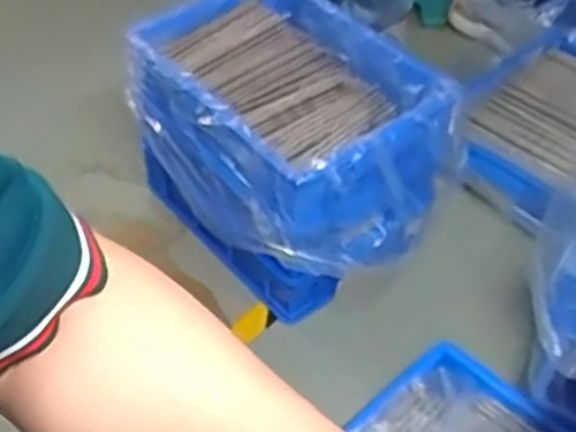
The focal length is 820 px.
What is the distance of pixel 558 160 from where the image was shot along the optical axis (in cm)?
134.6

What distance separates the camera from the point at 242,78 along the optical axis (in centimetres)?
122.2

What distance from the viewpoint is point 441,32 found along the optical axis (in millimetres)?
1642

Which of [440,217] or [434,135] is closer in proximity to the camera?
[434,135]

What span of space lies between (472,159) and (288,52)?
33.6 cm

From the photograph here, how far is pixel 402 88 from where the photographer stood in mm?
1162

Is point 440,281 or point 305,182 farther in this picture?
point 440,281

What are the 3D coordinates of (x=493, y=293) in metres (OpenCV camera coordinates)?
(0.332, 0.125, 1.360)

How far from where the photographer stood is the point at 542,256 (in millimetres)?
1304

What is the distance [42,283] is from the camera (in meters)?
0.305

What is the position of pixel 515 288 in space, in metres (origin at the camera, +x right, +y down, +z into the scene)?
(0.358, 0.115, 1.328)

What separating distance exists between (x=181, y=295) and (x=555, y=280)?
81.1 centimetres

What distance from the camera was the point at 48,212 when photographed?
308 millimetres

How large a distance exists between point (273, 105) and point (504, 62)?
0.561 m

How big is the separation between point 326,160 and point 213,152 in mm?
171

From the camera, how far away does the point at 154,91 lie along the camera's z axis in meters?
1.144

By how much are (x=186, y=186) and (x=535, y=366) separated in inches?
20.21

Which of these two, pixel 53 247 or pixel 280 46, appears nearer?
pixel 53 247

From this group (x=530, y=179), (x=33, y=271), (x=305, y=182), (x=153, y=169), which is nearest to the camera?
(x=33, y=271)

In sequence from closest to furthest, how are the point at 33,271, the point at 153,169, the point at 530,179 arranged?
the point at 33,271
the point at 153,169
the point at 530,179

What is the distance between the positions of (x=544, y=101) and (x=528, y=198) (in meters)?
0.211

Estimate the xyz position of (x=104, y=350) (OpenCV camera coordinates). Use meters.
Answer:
(-0.067, 0.049, 0.297)

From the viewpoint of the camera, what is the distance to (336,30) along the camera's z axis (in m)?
1.228
